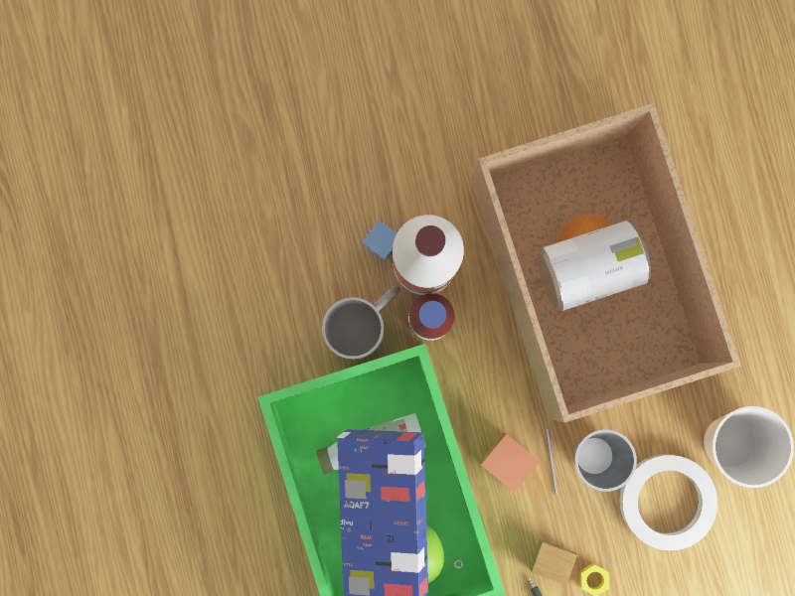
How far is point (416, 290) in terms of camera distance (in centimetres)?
169.4

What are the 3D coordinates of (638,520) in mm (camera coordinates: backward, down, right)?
(-1725, 260, 282)

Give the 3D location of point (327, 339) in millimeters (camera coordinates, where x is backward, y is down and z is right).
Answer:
(-1699, 47, -81)

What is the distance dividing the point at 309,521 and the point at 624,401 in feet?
1.30

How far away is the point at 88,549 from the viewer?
1747 mm

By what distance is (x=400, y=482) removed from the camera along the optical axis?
161.7cm

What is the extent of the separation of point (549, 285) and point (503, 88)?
27.3cm

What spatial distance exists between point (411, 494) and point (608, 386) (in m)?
0.29

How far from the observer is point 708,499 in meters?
1.73

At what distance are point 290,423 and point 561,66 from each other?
0.54 m

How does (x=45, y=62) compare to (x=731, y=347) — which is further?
(x=45, y=62)

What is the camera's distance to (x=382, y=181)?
5.808ft

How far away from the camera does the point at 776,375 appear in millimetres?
1758

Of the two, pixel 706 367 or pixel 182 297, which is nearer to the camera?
pixel 706 367

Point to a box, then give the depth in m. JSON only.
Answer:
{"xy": [383, 513], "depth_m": 1.629}

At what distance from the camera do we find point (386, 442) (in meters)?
1.61

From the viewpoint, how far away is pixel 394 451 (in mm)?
1614
